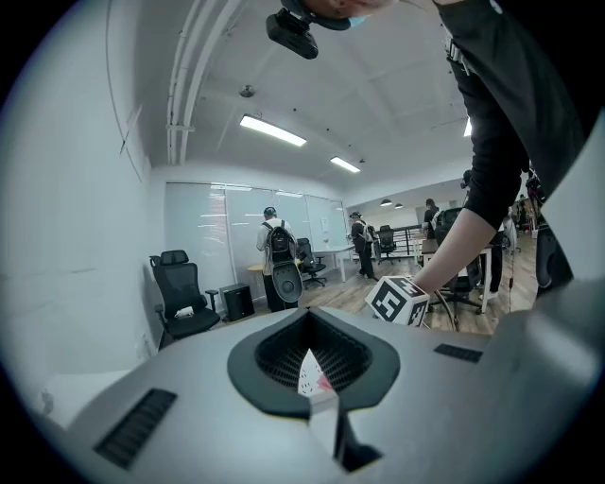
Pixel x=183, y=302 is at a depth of 4 feet.
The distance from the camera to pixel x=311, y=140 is 11 feet.
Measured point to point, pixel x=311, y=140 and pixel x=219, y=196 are 9 feet apart.
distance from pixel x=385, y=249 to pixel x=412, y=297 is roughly 15 feet
